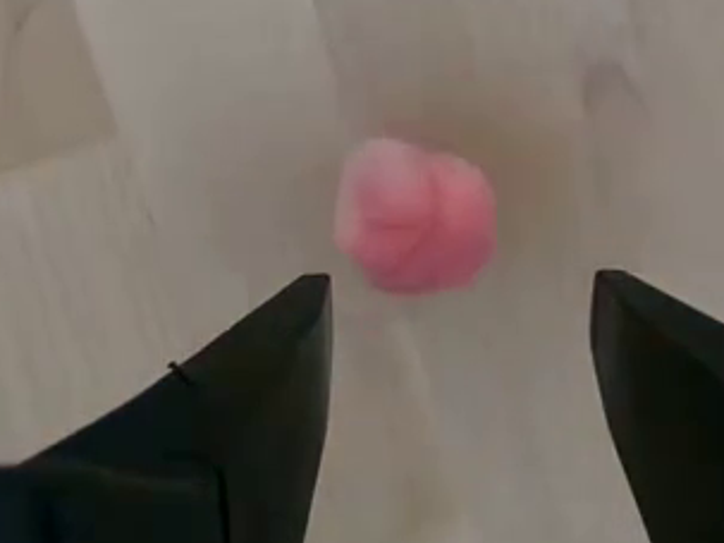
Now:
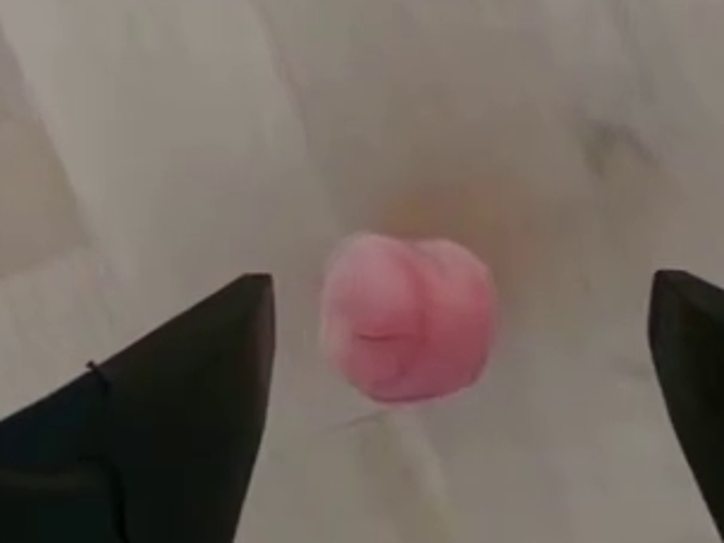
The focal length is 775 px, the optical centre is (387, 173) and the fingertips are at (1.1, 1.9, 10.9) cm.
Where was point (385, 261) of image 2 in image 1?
[401, 161]
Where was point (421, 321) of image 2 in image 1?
[432, 215]
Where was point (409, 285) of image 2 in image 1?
[424, 182]
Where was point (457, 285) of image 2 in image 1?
[465, 186]
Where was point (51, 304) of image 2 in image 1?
[71, 192]
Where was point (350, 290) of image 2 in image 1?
[366, 185]
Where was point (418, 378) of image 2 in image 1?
[420, 271]
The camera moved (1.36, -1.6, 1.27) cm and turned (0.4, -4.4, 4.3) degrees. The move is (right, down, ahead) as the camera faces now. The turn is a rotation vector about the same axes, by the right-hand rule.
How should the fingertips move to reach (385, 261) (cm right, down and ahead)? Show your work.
Match in image 1: (401, 161)
Lens distortion: small
Corrected for the turn = (401, 161) rotated by (-0.4, 4.4, -4.3) degrees = (460, 163)
Disparity in y = 163 - 261 = -98 px
Pixels from centre = 163 - 173 = -10 px
Depth = (focal length * move down - pixels from centre * move ahead) / disparity = (775 * (-1.6) - (-10) * 1.27) / (-98) = (-1240 - (-12.7)) / (-98) = -1227.3 / (-98) = 12.5 cm
Right of the camera = (x - centre x) * depth / focal length = (385 - 387) * 12.5 / 775 = 0.0 cm
Down from the camera = (y - centre y) * depth / focal length = (261 - 173) * 12.5 / 775 = 1.4 cm
From the fingertips = (right, down, depth) - fingertips = (0.0, 1.4, 12.5) - (1.1, 1.9, 10.9) = (-1.1, -0.5, 1.6) cm
Between the fingers? no
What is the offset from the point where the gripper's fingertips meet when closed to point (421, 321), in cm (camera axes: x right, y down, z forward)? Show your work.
Match in image 1: (432, 215)
Lens distortion: small
Corrected for the turn = (432, 215) rotated by (-0.4, 4.4, -4.3) degrees = (495, 215)
Disparity in y = 215 - 321 = -106 px
Pixels from centre = 215 - 173 = 42 px
Depth = (focal length * move down - pixels from centre * move ahead) / disparity = (775 * (-1.6) - 42 * 1.27) / (-106) = (-1240 - 53.34) / (-106) = -1293.34 / (-106) = 12.2 cm
Right of the camera = (x - centre x) * depth / focal length = (421 - 387) * 12.2 / 775 = 0.5 cm
Down from the camera = (y - centre y) * depth / focal length = (321 - 173) * 12.2 / 775 = 2.3 cm
From the fingertips = (right, down, depth) - fingertips = (0.5, 2.3, 12.2) - (1.1, 1.9, 10.9) = (-0.6, 0.4, 1.3) cm
Between the fingers? maybe
